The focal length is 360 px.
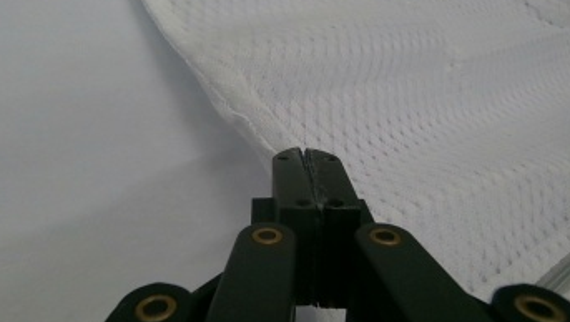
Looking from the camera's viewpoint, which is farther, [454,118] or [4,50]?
[454,118]

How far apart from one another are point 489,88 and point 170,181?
0.673 feet

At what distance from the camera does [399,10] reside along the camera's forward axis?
23.5 cm

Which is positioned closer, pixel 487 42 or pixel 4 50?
pixel 4 50

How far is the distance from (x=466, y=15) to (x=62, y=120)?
261mm

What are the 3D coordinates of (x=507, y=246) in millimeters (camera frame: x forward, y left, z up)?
(175, -106, -41)

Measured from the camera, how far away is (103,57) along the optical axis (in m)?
0.14

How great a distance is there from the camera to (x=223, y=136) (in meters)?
0.14

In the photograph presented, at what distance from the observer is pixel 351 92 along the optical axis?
0.620 ft

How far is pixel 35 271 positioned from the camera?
0.10 meters

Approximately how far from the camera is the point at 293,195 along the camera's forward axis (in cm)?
8.9

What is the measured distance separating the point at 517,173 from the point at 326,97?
11.2 centimetres

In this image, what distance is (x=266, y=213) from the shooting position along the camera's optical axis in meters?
0.09

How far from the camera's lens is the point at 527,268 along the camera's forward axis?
0.567 ft

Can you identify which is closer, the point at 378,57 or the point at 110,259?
the point at 110,259

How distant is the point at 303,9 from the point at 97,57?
11.3cm

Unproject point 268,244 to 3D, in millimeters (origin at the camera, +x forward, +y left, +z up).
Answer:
(74, 3, -17)
